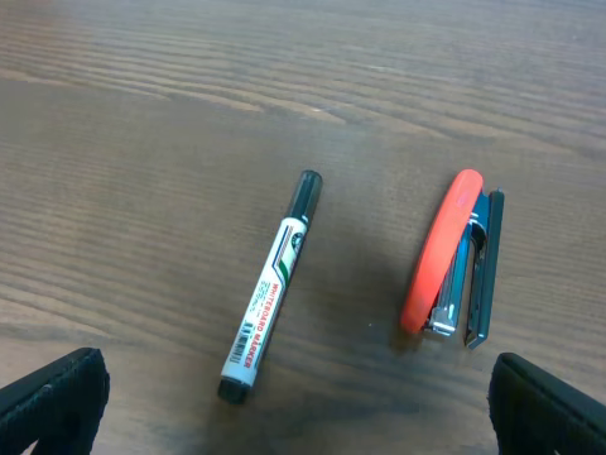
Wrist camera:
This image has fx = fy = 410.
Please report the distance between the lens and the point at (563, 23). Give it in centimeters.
About 36.6 cm.

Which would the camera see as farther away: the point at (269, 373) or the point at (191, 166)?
The point at (191, 166).

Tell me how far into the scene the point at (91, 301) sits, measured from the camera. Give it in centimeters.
About 21.9 cm.

